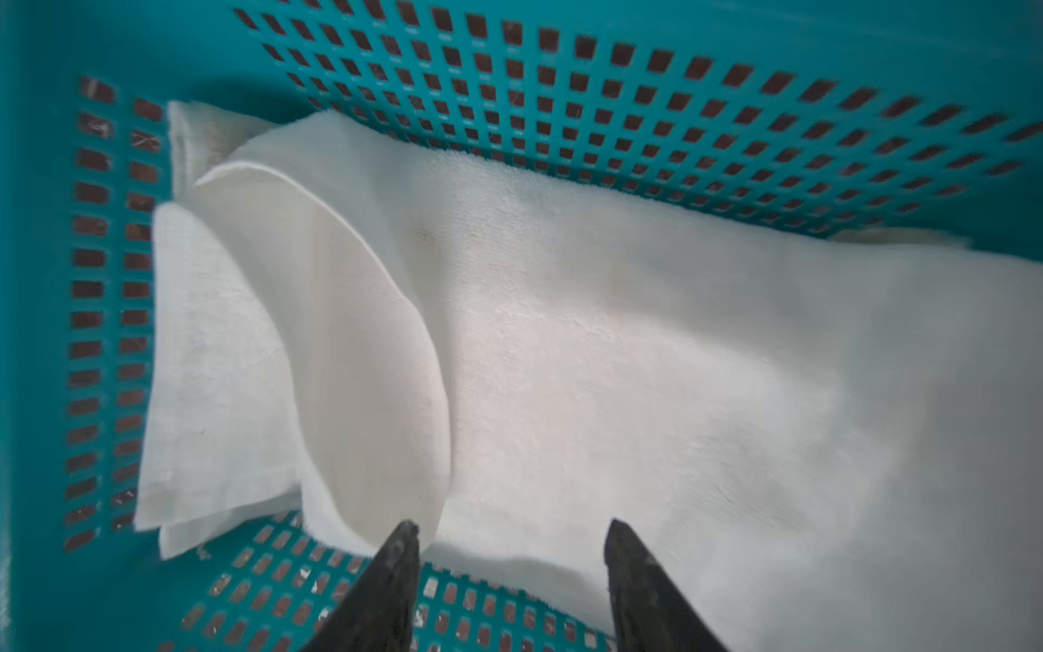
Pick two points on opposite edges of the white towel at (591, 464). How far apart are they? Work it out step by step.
Real size ≈ 18.0 cm
Edge pixels: (561, 608), (648, 201)
Size in pixels = √((648 - 561)² + (608 - 201)²) = 416 px
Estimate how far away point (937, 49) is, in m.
0.085
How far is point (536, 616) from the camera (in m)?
0.178
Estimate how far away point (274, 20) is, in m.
0.121
